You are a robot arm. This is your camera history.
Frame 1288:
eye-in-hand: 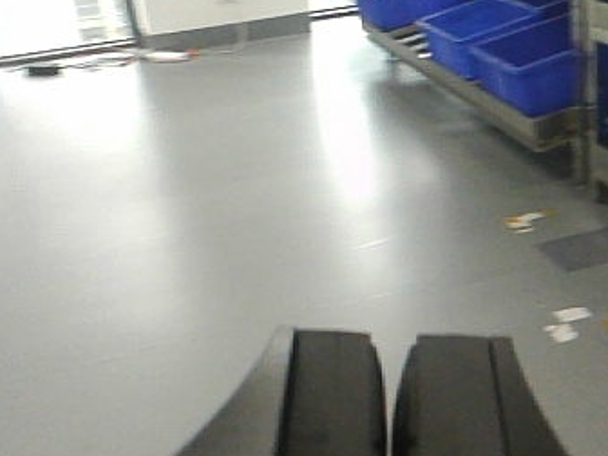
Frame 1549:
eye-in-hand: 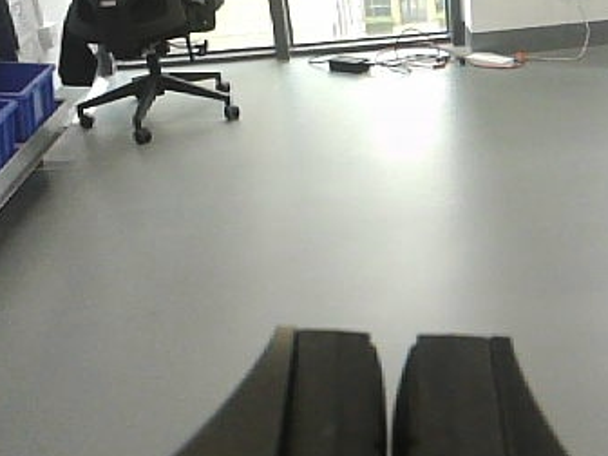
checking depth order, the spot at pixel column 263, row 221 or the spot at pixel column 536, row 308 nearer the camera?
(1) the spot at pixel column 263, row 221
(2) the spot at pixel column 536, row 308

2

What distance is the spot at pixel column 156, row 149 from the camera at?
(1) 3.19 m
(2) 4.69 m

1

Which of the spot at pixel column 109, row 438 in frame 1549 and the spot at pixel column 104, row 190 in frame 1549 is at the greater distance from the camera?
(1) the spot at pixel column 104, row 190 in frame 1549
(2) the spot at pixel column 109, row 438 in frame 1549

1

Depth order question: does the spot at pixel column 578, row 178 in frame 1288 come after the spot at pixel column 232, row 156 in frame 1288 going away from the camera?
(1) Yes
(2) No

2

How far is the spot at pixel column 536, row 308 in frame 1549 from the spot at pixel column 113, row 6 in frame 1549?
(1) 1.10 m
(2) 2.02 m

2

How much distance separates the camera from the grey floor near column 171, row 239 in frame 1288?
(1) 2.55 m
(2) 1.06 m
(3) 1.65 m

1

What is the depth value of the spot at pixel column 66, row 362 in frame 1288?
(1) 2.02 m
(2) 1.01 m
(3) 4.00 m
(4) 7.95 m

1

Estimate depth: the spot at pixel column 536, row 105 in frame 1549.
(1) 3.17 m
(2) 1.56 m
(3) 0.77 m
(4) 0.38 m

1

